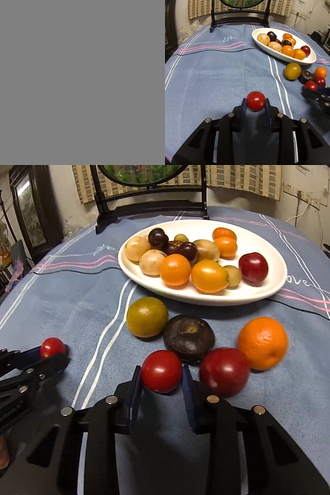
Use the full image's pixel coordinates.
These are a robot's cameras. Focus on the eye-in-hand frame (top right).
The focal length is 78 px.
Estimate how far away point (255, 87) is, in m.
0.148
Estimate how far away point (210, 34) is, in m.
0.288
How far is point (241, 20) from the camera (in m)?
0.373
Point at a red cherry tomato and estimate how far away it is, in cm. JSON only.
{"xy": [256, 101], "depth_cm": 10.6}
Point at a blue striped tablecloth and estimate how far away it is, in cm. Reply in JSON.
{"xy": [217, 76], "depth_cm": 15.0}
